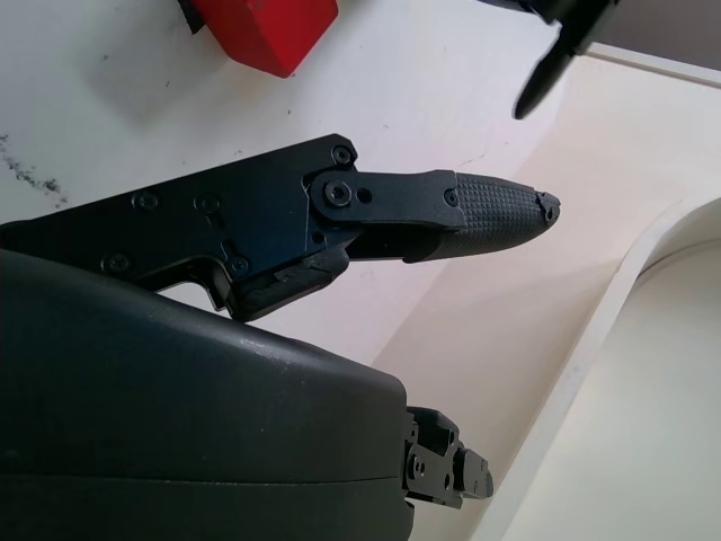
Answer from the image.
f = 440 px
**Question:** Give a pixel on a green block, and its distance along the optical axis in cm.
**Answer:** I don't see any green block in this image.

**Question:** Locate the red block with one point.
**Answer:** <265, 28>

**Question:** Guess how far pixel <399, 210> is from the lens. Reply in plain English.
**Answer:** Looking through the camera, pixel <399, 210> is about 9.4cm away.

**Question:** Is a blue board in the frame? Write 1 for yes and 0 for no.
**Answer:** 0

